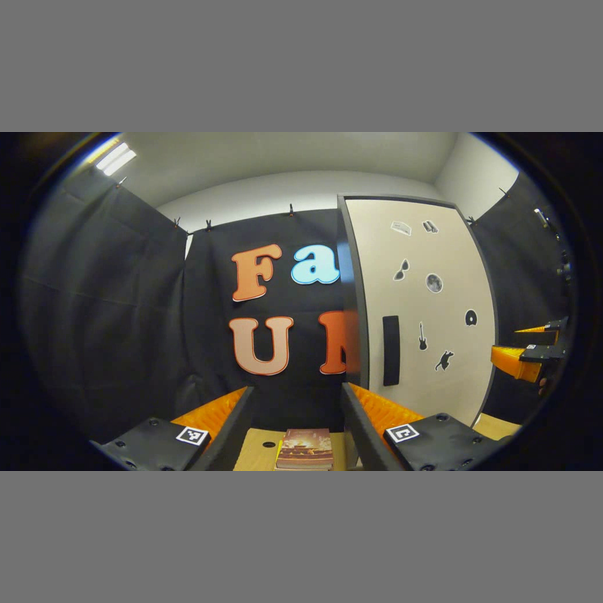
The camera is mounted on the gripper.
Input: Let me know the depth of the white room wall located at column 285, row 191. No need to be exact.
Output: 153 cm.
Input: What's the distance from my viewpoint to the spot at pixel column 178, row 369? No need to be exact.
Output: I'd estimate 69 cm.
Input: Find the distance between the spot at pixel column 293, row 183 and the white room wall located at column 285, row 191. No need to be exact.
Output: I get 18 cm.
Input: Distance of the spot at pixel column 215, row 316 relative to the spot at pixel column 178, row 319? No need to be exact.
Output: 21 cm or so.
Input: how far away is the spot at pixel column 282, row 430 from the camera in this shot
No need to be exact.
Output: Estimated at 70 cm.
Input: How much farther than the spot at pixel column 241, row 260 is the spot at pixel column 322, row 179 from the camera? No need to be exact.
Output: It's 67 cm farther away.
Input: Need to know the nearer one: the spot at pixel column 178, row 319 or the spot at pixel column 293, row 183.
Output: The closer one is the spot at pixel column 178, row 319.
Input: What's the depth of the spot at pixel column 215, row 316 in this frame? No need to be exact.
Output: 84 cm.
